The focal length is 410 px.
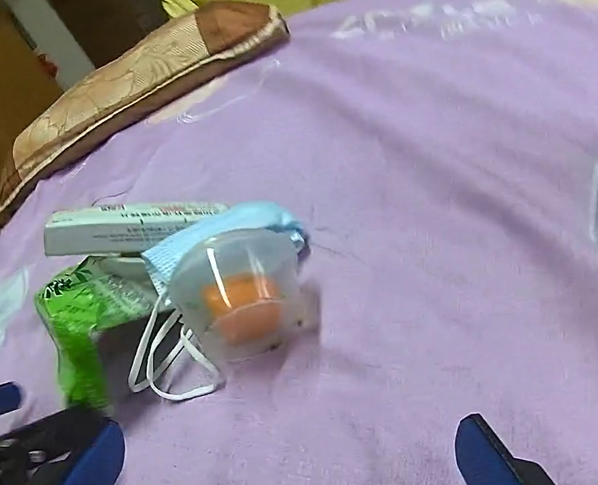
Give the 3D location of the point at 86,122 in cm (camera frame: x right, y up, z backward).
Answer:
(-33.1, 20.1, -57.3)

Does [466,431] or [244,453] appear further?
[244,453]

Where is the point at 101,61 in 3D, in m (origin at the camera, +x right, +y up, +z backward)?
(-1.170, 1.145, -2.125)

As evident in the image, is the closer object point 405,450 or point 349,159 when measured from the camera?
point 405,450

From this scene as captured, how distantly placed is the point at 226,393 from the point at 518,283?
0.405 ft

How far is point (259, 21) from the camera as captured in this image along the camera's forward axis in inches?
20.93

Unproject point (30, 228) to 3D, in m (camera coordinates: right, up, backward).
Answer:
(-0.363, 0.032, -0.476)

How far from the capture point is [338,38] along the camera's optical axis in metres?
0.449

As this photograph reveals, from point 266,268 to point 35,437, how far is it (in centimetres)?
11.8

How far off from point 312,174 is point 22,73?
2.542 m

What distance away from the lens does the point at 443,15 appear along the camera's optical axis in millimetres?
393

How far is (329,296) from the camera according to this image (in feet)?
0.567

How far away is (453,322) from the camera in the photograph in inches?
5.47

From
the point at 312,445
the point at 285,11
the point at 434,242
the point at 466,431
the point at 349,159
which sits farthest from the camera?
the point at 285,11

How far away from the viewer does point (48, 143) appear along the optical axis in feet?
1.909

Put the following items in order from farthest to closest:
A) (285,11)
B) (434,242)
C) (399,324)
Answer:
(285,11)
(434,242)
(399,324)

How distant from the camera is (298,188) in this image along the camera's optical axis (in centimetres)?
24.4

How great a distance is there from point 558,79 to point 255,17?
445 mm

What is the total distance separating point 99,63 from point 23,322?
239.0 centimetres

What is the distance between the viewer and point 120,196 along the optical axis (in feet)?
1.224

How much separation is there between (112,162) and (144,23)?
204.0cm

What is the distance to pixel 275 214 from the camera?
192 mm

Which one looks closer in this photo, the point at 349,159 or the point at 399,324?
the point at 399,324
